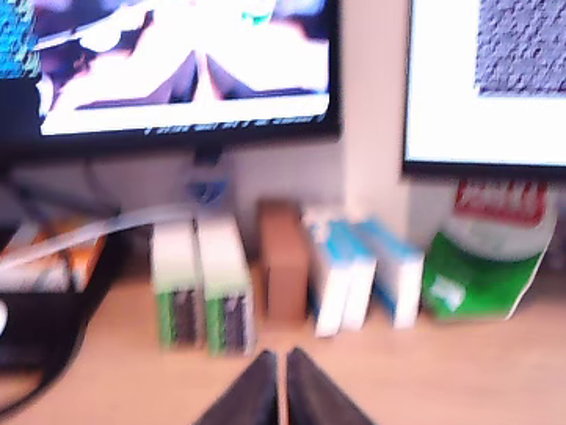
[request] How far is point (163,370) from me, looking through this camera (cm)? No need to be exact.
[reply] 47
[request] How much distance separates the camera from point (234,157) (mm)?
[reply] 626
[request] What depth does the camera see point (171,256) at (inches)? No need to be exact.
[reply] 21
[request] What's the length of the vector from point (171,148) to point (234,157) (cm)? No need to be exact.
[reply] 11
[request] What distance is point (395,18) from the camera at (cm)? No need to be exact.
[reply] 58
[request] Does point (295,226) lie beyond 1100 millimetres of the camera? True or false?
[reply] false
